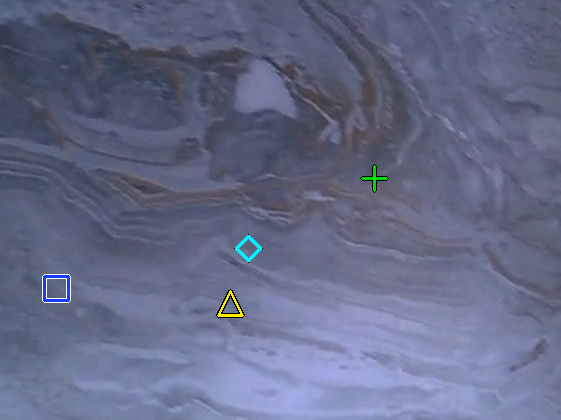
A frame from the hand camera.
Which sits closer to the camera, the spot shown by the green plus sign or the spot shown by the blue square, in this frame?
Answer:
the spot shown by the blue square
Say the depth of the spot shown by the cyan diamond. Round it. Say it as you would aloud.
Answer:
twenty centimetres
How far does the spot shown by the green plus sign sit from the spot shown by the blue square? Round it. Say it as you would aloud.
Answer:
eleven centimetres
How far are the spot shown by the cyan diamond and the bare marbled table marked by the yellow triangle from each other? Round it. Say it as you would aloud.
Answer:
two centimetres
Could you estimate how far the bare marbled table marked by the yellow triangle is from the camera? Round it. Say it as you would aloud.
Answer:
twenty centimetres
